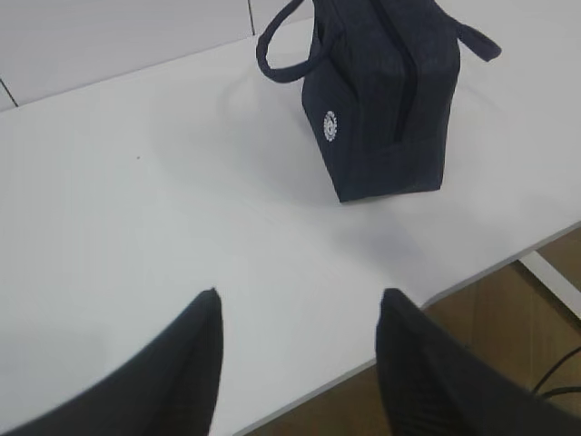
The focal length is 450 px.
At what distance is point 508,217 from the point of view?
1.539 feet

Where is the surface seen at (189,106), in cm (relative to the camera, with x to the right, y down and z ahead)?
(-14.3, -13.6, 63.3)

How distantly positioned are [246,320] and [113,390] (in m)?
0.354

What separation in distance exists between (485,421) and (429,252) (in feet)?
1.321

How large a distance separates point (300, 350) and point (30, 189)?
39.1 centimetres

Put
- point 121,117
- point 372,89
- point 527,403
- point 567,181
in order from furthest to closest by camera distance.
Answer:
1. point 121,117
2. point 567,181
3. point 372,89
4. point 527,403

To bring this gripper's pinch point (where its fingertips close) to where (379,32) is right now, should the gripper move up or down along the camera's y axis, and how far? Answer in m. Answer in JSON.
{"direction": "up", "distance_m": 0.180}

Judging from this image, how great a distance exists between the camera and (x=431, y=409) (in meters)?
0.077

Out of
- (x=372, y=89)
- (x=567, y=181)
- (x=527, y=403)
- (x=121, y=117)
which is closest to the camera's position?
(x=527, y=403)

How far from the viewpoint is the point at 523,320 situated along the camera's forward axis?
97.5cm

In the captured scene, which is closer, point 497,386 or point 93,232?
point 497,386

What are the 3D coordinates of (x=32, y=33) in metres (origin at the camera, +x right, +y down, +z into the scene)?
(-0.342, -0.225, 0.597)

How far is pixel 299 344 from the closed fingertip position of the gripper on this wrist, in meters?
0.294

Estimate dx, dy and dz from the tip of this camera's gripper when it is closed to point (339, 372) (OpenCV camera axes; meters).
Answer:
(0.040, 0.112, 0.260)

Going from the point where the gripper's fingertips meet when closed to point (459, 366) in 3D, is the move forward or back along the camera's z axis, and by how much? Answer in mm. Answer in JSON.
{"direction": "back", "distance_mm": 40}

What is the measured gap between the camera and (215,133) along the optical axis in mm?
594

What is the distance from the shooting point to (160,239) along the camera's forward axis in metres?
0.486

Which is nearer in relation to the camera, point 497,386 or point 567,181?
point 497,386

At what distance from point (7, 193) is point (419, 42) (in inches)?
19.69

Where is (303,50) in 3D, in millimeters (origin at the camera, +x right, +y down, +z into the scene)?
(21, -240, 704)

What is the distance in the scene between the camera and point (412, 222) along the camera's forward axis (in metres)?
0.475

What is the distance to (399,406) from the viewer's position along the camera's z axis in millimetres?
97

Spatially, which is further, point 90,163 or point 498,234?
point 90,163

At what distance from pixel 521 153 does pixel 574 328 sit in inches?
25.01

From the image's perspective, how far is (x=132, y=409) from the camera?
0.221 feet

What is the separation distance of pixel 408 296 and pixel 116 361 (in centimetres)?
27.2

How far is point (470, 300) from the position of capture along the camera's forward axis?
1.015m
